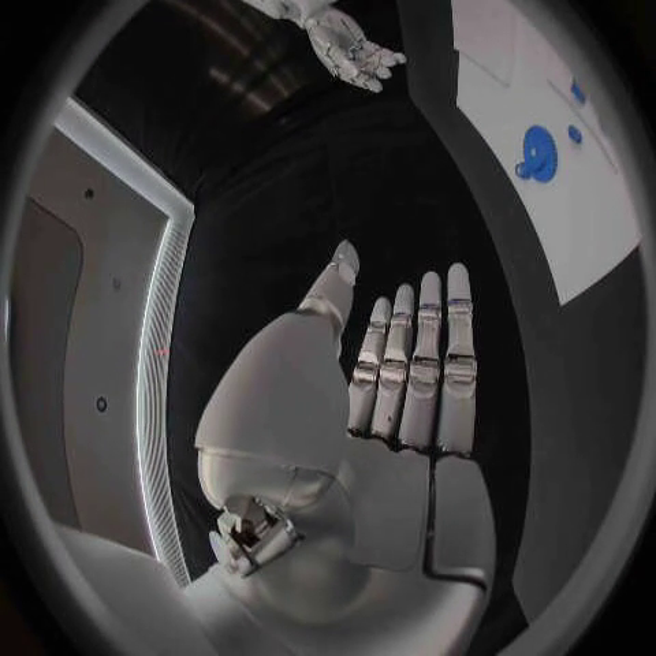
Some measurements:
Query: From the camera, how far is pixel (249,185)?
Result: Looking through the camera, pixel (249,185) is about 1.069 m away.
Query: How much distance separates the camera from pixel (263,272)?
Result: The depth of pixel (263,272) is 0.891 m.
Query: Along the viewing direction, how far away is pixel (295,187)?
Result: The z-distance from the camera to pixel (295,187) is 0.899 m.
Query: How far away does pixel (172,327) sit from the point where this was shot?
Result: Seen from the camera, pixel (172,327) lies at a depth of 1.198 m.
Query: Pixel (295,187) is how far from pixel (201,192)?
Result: Taking depth into account, pixel (201,192) and pixel (295,187) are 0.998 m apart.
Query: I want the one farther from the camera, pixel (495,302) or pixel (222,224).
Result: Of the two, pixel (495,302) and pixel (222,224), the farther is pixel (222,224).
